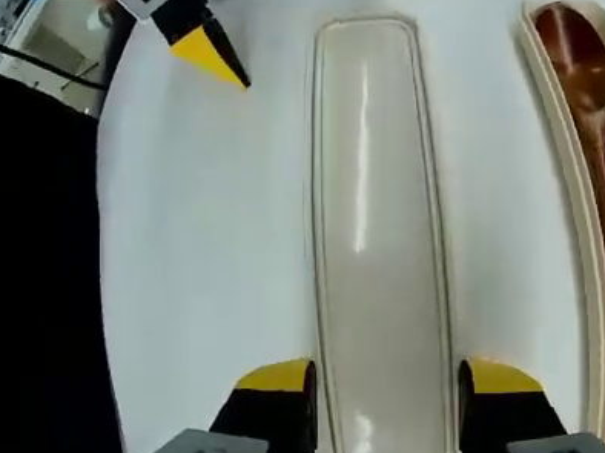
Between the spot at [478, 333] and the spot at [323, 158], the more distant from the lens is the spot at [323, 158].
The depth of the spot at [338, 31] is 0.155 metres.
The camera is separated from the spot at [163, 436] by 0.167 metres.
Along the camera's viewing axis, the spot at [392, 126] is 0.135 metres out.
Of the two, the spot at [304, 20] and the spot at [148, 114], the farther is the spot at [148, 114].
